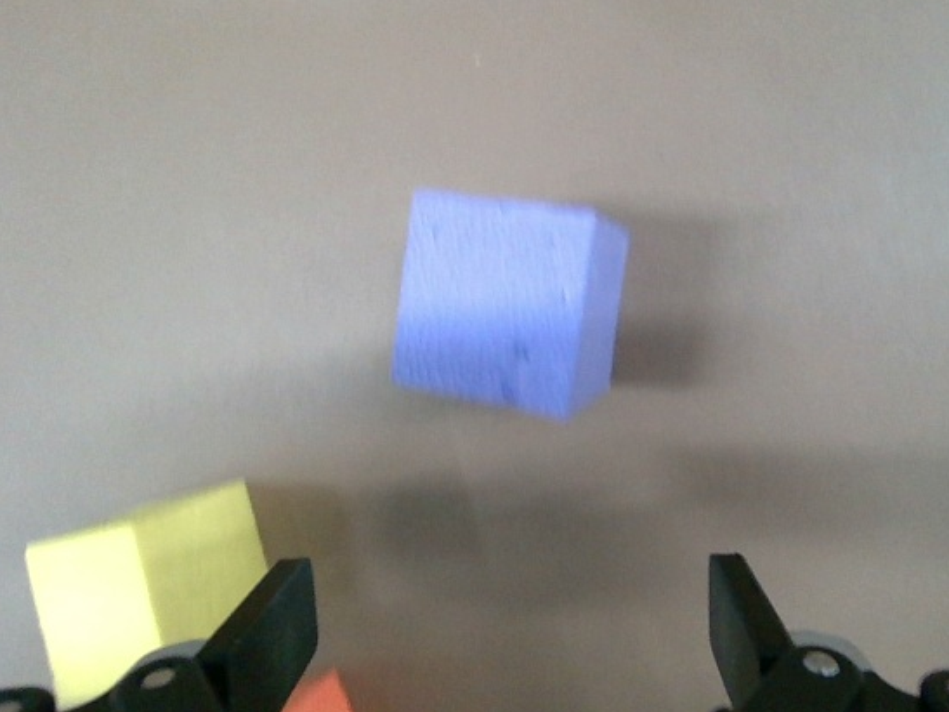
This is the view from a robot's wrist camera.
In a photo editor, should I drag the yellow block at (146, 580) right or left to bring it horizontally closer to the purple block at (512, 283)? right
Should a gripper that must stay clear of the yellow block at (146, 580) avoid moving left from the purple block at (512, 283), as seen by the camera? yes
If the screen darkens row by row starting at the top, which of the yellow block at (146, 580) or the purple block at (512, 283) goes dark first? the purple block
